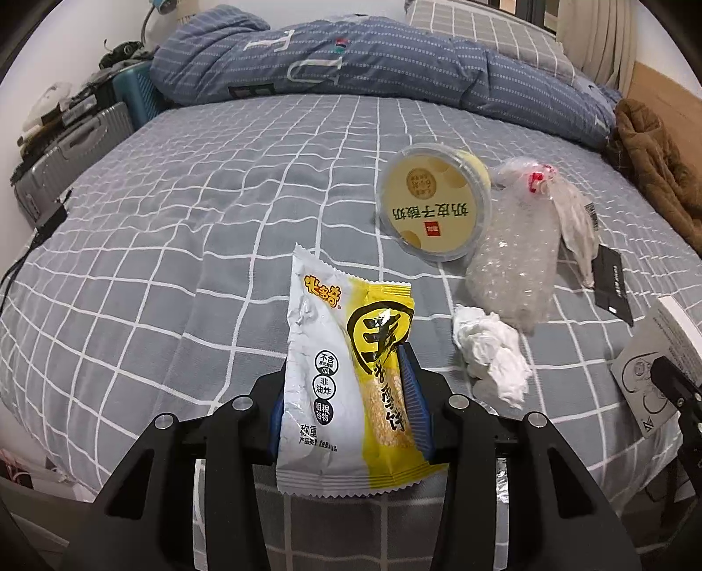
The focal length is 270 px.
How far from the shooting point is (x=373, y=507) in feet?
0.31

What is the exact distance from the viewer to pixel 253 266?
0.18 meters

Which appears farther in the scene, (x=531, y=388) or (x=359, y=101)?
(x=359, y=101)

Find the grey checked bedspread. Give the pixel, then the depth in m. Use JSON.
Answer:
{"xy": [176, 246], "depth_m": 0.197}

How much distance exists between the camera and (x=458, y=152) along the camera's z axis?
0.15 metres

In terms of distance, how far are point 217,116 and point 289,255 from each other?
23.54 inches

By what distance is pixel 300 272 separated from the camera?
12.1 cm

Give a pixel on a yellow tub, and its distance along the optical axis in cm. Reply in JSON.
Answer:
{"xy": [433, 206], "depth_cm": 17.7}

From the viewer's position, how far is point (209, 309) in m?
0.16

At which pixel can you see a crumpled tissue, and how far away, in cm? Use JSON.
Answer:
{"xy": [488, 352], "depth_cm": 11.7}

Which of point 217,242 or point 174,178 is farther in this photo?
point 174,178

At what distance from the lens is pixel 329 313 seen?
0.12 meters

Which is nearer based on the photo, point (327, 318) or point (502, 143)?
point (327, 318)

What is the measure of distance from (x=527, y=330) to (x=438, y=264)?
0.273 ft

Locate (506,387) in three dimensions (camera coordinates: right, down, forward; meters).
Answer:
(0.073, 0.047, 0.106)

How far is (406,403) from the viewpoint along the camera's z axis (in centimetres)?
9.4

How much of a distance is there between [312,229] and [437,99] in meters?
0.65

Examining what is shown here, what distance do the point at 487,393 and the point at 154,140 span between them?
2.438 ft

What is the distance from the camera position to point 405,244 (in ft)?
0.68

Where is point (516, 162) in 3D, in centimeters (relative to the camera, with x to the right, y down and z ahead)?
(18.3, -13.7, 23.7)
